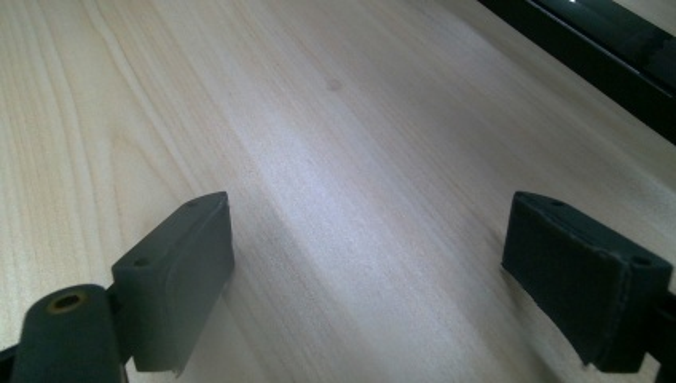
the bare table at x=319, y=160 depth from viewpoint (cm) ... 12
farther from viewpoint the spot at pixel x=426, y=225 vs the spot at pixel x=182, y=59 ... spot at pixel x=182, y=59
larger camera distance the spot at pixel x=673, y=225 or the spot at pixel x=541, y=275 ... spot at pixel x=673, y=225
